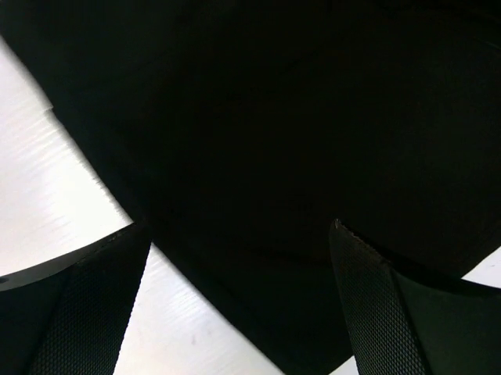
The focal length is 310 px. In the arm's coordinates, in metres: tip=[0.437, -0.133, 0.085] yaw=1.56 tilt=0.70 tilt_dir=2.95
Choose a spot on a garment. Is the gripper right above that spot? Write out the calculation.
Garment: at (243, 124)
Where the gripper would land: (227, 194)
Offset right in the image ~ 0.010 m
Offset up in the image ~ 0.048 m
Image right, in the arm's axes = (cos(yaw), sin(yaw)) = (cos(1.56), sin(1.56)) = (0.011, 1.000)
Image up, in the arm's axes = (-sin(yaw), cos(yaw)) = (-1.000, 0.011)
Move = offset right * image right + offset up * image up = 0.010 * (0.011, 1.000) + 0.048 * (-1.000, 0.011) = (-0.048, 0.011) m
New position = tip + move = (0.437, -0.133) + (-0.048, 0.011) = (0.389, -0.122) m
Distance to move = sqrt((-0.048)**2 + 0.011**2) = 0.049 m
Lined up (within 0.02 m)? 0.049 >= 0.02, so no
